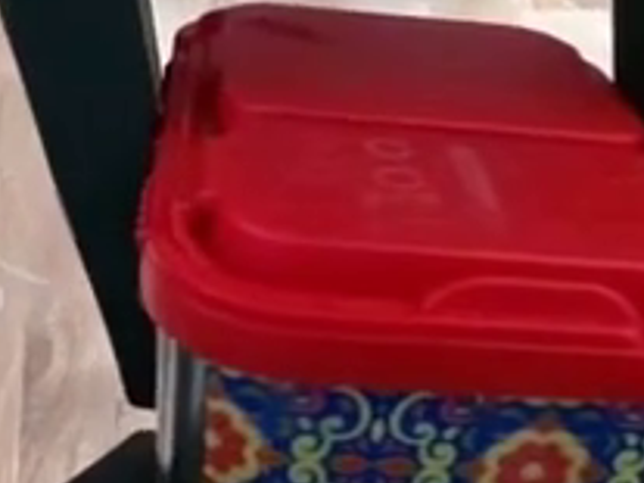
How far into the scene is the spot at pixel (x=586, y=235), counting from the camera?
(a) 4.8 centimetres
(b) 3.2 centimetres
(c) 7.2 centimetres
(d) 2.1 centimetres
c
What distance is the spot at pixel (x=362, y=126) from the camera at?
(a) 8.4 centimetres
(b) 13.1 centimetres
a
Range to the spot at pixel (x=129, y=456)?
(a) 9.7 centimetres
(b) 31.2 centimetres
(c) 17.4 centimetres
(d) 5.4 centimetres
a
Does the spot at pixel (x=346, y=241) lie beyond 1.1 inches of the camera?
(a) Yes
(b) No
a
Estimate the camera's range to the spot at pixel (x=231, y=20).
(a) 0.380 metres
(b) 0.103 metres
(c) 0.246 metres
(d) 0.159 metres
b
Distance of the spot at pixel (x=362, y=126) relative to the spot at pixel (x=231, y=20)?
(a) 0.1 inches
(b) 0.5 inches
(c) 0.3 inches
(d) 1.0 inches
d
